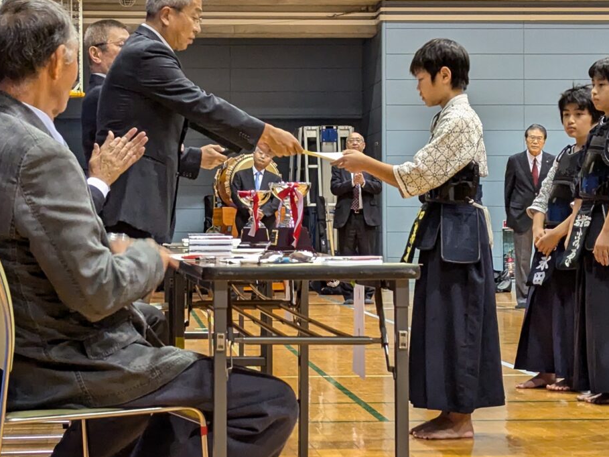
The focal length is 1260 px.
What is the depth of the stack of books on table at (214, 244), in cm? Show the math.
Edge pixels: (183, 242), (239, 243)
Real size ≈ 14.8 cm
Size in the image = √((239 - 183)² + (243 - 242)²) = 56 px
Depth = focal length × real size / size in the image = 1260 × 14.8 / 56 = 333.0 cm
